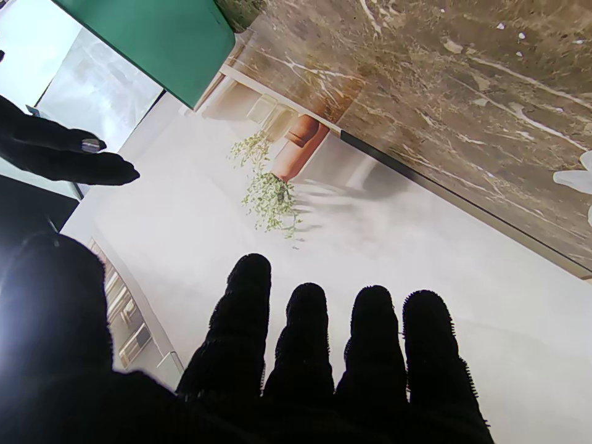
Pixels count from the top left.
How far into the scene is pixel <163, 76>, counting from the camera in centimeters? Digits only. 49.0
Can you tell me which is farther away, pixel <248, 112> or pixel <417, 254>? pixel <248, 112>
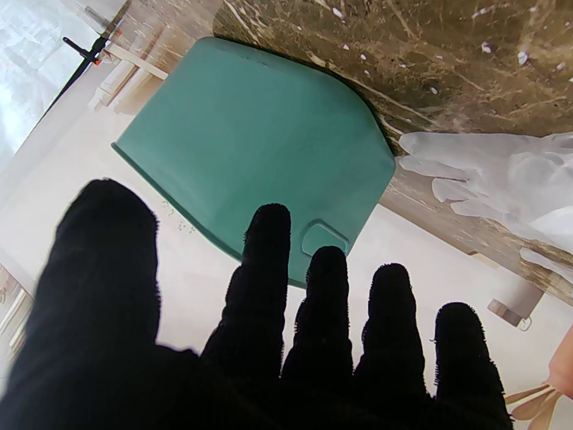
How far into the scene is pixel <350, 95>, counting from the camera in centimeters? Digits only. 24.2
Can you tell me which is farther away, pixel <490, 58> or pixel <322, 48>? pixel <322, 48>
